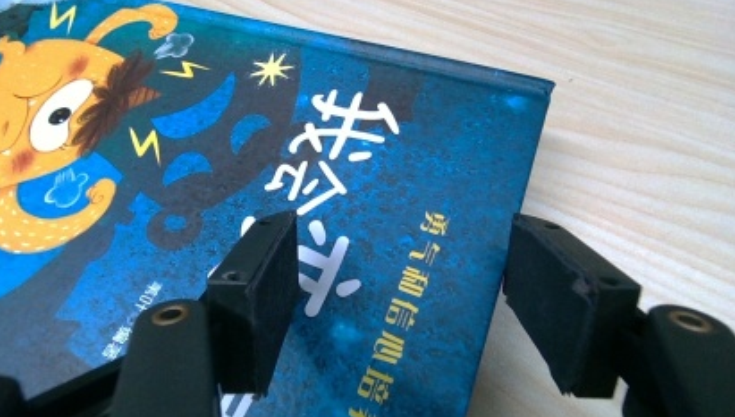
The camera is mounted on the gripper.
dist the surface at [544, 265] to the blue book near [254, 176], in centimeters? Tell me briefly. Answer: Between the surface at [544, 265] and the blue book near [254, 176], the distance is 8.4 centimeters.
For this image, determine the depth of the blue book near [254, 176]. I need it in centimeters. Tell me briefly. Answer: The distance between the lens and the blue book near [254, 176] is 11.9 centimeters.
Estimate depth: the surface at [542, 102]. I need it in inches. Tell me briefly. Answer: From the lens, the surface at [542, 102] is about 5.0 inches away.
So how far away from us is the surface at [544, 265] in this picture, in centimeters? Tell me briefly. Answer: The surface at [544, 265] sits 7.8 centimeters from the camera.
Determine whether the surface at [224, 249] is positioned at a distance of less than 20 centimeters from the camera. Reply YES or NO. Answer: YES
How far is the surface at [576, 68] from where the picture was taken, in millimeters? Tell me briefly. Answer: From where the picture was taken, the surface at [576, 68] is about 187 millimeters away.
